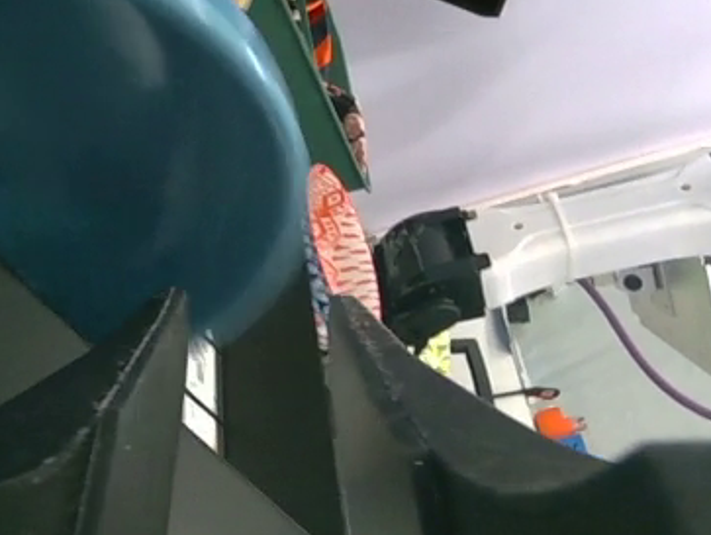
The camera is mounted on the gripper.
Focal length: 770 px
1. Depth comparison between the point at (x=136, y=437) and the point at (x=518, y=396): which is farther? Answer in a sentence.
Between the point at (x=518, y=396) and the point at (x=136, y=437), the one that lies farther from the camera is the point at (x=518, y=396).
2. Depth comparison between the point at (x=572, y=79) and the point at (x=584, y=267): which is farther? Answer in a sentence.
Between the point at (x=584, y=267) and the point at (x=572, y=79), the one that lies farther from the camera is the point at (x=572, y=79).
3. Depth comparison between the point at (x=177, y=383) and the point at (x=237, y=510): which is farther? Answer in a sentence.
Between the point at (x=237, y=510) and the point at (x=177, y=383), the one that lies farther from the camera is the point at (x=237, y=510).
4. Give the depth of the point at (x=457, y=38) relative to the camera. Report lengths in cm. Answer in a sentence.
The range from the camera to the point at (x=457, y=38) is 79.6 cm.
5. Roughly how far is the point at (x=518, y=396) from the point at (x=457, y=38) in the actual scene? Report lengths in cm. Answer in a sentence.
The straight-line distance between the point at (x=518, y=396) and the point at (x=457, y=38) is 219.6 cm.
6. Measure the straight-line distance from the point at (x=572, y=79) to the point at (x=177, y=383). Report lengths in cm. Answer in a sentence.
The straight-line distance between the point at (x=572, y=79) and the point at (x=177, y=383) is 80.8 cm.
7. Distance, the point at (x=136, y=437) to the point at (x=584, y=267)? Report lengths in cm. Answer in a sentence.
Taking depth into account, the point at (x=136, y=437) and the point at (x=584, y=267) are 53.9 cm apart.
